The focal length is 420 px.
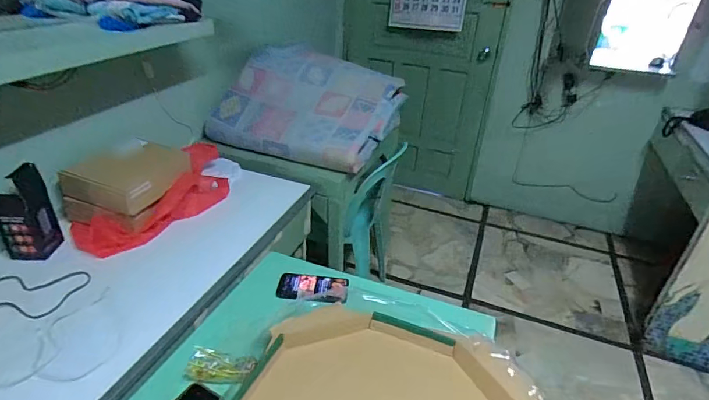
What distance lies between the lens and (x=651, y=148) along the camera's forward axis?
2.256m

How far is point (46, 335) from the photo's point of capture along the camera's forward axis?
2.745 feet

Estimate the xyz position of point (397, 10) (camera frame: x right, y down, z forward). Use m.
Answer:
(0.247, -1.078, 2.388)

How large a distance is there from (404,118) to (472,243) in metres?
0.920

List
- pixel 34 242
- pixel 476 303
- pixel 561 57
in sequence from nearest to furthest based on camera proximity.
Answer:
pixel 34 242
pixel 476 303
pixel 561 57

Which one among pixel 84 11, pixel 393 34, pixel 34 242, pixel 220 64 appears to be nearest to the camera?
pixel 34 242

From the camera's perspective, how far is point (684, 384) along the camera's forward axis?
5.324 feet

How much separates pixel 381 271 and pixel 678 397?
1.236 meters

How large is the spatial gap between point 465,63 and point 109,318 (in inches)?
87.85

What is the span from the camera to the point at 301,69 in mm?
1634

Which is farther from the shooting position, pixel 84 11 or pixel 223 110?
pixel 223 110

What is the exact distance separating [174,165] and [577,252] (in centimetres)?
217.0

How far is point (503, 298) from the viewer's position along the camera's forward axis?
200.5cm

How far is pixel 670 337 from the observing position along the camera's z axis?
1.706 meters

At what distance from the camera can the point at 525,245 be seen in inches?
94.84

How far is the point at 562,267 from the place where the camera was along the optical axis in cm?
218.9

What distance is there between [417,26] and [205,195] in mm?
1665

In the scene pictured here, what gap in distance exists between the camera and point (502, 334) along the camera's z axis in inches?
72.35

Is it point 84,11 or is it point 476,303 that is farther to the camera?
point 476,303

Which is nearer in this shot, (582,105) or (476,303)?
(476,303)

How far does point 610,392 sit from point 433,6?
1988mm

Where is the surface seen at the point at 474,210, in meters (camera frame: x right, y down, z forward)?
(0.781, 0.066, 2.719)

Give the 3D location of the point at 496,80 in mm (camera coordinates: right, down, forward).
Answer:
(827, -694, 2442)
